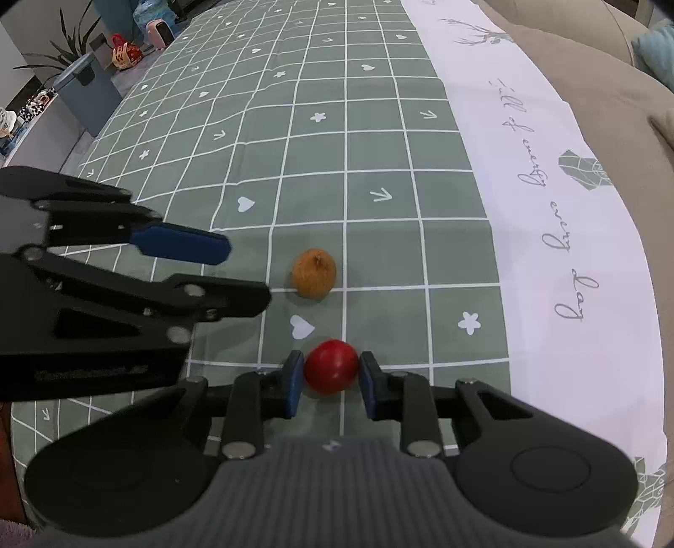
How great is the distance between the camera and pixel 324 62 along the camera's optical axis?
299 mm

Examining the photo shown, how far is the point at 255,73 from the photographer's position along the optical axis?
1.017ft

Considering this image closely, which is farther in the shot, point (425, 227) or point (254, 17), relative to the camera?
point (254, 17)

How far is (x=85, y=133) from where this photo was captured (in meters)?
1.166

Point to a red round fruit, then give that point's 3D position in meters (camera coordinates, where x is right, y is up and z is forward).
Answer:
[331,366], at (0.000, -0.037, 0.140)

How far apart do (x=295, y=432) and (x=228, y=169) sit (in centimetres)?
21.0

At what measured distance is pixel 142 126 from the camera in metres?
0.310

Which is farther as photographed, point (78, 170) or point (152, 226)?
point (78, 170)

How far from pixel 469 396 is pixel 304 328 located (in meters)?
0.120

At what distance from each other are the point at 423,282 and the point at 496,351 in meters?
0.061

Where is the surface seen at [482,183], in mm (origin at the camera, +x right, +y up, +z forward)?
(113, 76, 208)

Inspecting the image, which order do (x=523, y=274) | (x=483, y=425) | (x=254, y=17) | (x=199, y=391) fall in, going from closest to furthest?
(x=483, y=425) < (x=199, y=391) < (x=523, y=274) < (x=254, y=17)

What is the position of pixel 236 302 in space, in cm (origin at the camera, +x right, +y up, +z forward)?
(-4.0, -0.8, 12.9)

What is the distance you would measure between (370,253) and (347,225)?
2.6 centimetres

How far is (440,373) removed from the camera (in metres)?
0.165

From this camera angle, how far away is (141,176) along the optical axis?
0.268 metres

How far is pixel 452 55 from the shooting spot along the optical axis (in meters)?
0.286

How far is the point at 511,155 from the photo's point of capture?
0.216 meters
